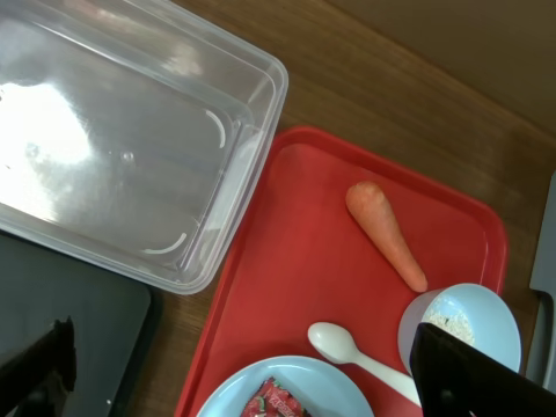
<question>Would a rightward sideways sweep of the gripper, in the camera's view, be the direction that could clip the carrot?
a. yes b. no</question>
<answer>a. yes</answer>
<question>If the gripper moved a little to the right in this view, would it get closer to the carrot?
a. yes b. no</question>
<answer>a. yes</answer>
